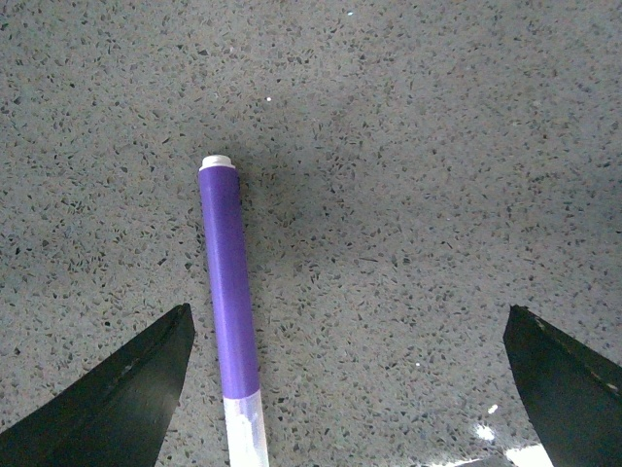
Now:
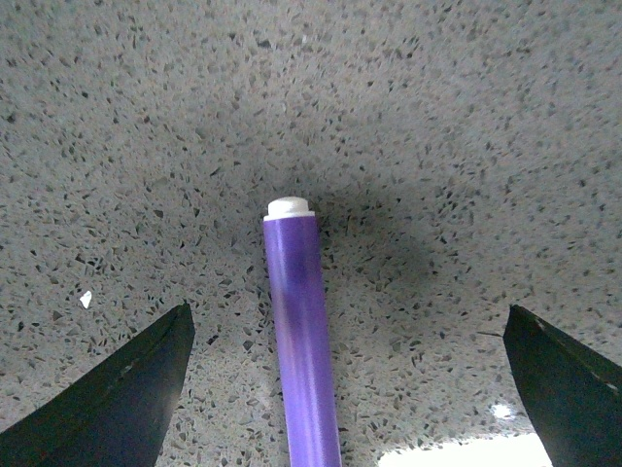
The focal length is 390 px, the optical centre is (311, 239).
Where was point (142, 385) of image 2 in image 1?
on the gripper
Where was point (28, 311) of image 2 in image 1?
[24, 240]
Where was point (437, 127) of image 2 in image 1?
[327, 111]
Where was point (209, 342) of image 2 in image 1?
[159, 263]
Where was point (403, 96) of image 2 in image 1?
[302, 89]
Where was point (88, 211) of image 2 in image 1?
[72, 167]
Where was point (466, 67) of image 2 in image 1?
[347, 70]
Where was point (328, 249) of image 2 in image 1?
[248, 196]
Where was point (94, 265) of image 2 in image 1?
[75, 206]
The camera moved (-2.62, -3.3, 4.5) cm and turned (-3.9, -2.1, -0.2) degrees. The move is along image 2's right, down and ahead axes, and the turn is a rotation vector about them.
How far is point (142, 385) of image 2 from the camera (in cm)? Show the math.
In image 1: it moves with the camera, so can't triangulate
Estimated depth ≈ 7.4 cm
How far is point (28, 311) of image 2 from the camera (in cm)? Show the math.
In image 1: (24, 240)
Lens distortion: small
Corrected for the turn = (24, 240) rotated by (3.9, 2.1, 0.2) degrees = (45, 213)
Disparity in y = 213 - 311 = -98 px
Pixels from centre = 213 - 239 = -26 px
Depth = (focal length × move down - pixels from centre × move ahead) / disparity = (390 × (-3.3) - (-26) × 4.5) / (-98) = (-1287 - (-117)) / (-98) = -1170 / (-98) = 11.9 cm
